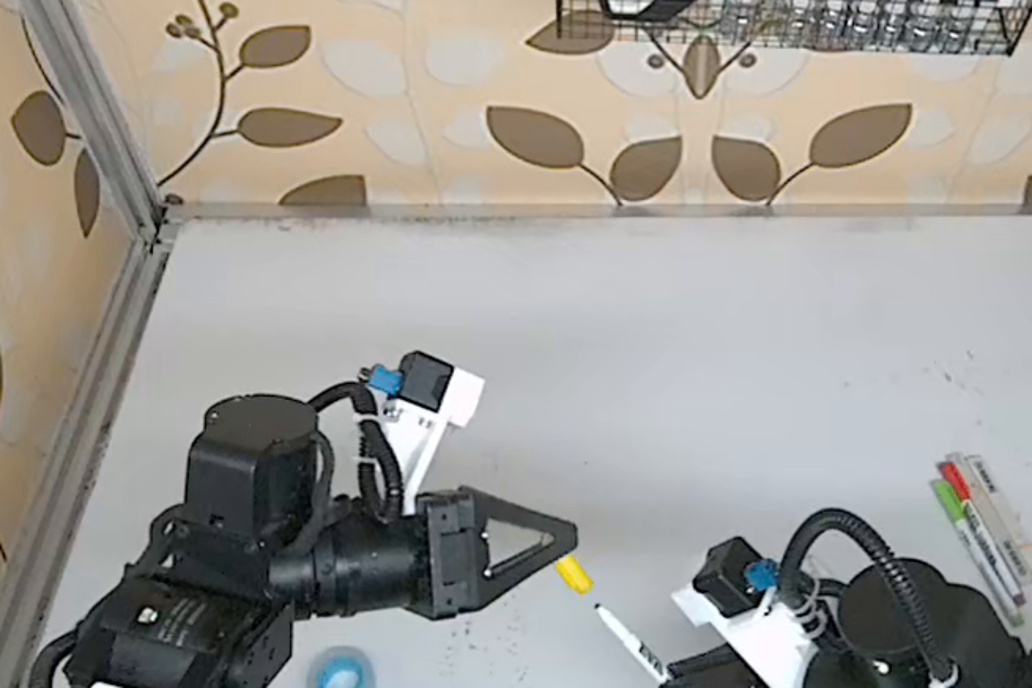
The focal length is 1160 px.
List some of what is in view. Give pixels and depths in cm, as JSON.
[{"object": "blue tape roll", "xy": [341, 680], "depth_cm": 91.1}]
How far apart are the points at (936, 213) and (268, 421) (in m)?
0.87
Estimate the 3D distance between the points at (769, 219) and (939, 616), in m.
0.75
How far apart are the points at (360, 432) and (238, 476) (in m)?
0.10
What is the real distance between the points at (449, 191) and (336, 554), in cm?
71.1
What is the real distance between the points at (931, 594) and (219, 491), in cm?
34.8
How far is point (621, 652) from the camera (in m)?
0.70
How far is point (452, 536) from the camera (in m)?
0.62
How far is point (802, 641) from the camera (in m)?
0.63
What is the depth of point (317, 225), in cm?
124.7
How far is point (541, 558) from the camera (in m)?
0.68
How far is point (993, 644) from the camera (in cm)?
55.6
